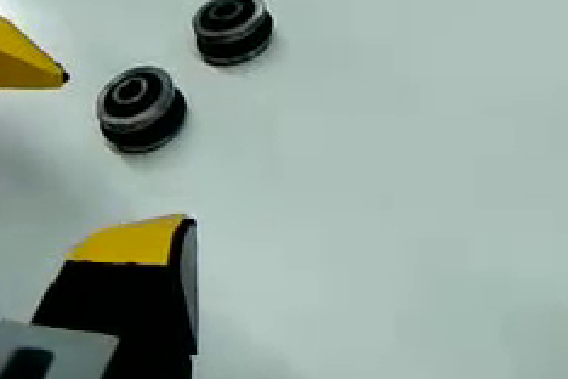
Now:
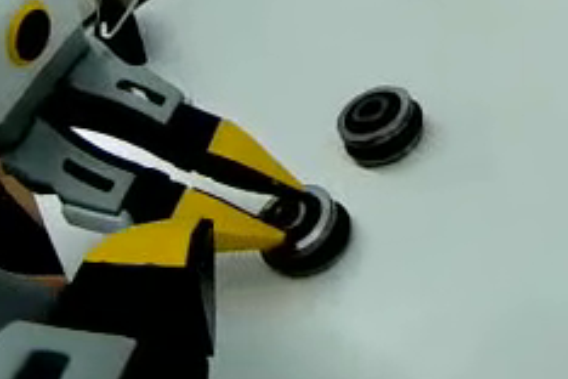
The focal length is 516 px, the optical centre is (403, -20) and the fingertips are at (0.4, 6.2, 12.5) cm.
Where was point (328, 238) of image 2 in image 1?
[160, 119]
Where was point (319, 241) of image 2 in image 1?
[150, 120]
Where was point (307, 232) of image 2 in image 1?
[141, 109]
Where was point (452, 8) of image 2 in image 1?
out of view
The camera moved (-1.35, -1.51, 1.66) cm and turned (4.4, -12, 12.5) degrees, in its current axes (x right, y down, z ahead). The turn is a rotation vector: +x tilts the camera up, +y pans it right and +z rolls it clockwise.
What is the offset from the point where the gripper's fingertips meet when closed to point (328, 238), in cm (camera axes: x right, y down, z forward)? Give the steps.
Match in image 1: (160, 119)
Lens distortion: too large to triangulate
Depth ≈ 19.3 cm
Right of the camera ≈ -3.1 cm
Down from the camera ≈ 10.7 cm
Offset = (right, down, depth) - fingertips = (-3.1, 10.7, 19.3) - (0.4, 6.2, 12.5) = (-3.5, 4.5, 6.8) cm
Would closing now pinch that exact spot? no
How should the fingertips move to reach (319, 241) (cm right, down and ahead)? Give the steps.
Match in image 1: (150, 120)
Lens distortion: too large to triangulate
Depth ≈ 19.0 cm
Right of the camera ≈ -3.5 cm
Down from the camera ≈ 10.7 cm
Offset = (right, down, depth) - fingertips = (-3.5, 10.7, 19.0) - (0.4, 6.2, 12.5) = (-3.9, 4.5, 6.5) cm
Would closing now pinch that exact spot? no
